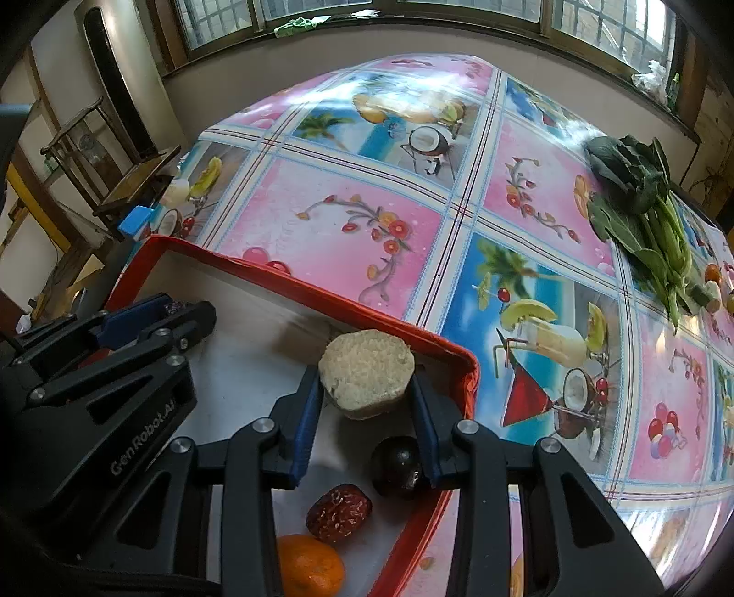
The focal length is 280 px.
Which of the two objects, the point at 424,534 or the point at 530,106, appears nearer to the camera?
the point at 424,534

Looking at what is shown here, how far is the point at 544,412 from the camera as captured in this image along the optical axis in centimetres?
11.2

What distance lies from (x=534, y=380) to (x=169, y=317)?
18.1 cm

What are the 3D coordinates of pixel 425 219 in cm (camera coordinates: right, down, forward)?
(3.7, -5.0, 16.1)

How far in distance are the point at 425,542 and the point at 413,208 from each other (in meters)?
0.168

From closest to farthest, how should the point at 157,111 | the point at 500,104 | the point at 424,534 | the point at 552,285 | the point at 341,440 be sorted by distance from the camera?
1. the point at 424,534
2. the point at 341,440
3. the point at 552,285
4. the point at 500,104
5. the point at 157,111

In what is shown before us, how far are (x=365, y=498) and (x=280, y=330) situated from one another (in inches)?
3.45

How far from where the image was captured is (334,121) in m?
0.177

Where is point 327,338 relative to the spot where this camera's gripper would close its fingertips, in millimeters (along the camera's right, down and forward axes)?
(-19, -19, 5)

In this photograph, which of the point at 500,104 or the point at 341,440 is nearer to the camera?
the point at 341,440

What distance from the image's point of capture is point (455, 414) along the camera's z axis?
8.2 centimetres

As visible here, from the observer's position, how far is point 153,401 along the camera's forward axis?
2.42 inches

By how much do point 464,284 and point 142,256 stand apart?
0.191 metres

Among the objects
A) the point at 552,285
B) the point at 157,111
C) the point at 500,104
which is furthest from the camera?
the point at 157,111

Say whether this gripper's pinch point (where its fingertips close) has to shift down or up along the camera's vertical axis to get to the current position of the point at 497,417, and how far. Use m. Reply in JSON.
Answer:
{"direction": "down", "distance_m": 0.018}

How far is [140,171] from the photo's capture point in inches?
35.64

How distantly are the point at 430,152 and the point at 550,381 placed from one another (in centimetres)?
16.2

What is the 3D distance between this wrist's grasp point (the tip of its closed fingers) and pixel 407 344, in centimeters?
2.8

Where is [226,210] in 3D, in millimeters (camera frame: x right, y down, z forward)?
(-92, -62, 167)

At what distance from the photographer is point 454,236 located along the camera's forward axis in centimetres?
15.9

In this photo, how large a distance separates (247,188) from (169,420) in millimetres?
154

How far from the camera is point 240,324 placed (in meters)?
0.137

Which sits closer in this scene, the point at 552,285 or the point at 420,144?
the point at 552,285

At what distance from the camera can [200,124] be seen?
1174mm

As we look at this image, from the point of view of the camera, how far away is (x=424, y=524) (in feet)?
0.248

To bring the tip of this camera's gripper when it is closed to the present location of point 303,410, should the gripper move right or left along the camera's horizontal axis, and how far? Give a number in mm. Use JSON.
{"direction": "left", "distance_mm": 20}

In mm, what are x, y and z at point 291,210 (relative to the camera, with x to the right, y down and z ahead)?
(-44, -57, 164)
